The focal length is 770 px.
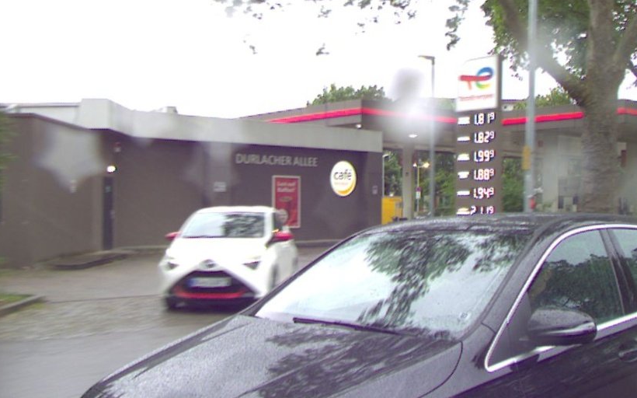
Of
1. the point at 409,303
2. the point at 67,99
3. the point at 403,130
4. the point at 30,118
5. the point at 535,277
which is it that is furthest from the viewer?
the point at 403,130

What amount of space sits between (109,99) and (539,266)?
1870cm

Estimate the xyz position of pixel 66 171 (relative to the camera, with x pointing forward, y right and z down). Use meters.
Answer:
(18.88, -6.26, -0.66)

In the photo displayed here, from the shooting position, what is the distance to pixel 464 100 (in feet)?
51.2

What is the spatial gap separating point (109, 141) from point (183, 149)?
3111 mm

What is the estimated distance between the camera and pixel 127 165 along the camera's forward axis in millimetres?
23767

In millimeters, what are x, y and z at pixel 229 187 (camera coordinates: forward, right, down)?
(25698, -2996, -371)

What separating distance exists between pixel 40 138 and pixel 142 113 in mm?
6525

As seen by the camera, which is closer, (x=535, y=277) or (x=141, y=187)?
(x=535, y=277)

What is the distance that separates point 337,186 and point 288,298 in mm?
25427

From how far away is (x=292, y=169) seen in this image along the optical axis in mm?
28175

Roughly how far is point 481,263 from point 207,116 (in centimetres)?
2106

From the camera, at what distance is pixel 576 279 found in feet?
13.3

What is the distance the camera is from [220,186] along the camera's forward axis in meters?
25.5

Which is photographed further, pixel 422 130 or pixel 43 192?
pixel 422 130

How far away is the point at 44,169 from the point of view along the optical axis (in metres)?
17.5

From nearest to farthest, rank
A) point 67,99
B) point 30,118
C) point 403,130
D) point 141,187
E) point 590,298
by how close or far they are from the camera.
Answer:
1. point 590,298
2. point 30,118
3. point 67,99
4. point 141,187
5. point 403,130

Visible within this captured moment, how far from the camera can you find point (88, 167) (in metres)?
20.5

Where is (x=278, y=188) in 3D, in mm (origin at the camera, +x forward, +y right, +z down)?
(27702, -1455, -353)

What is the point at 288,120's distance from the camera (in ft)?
109

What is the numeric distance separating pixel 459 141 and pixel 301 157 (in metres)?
13.2

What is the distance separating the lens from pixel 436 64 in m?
18.5

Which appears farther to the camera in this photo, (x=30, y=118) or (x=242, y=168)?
(x=242, y=168)
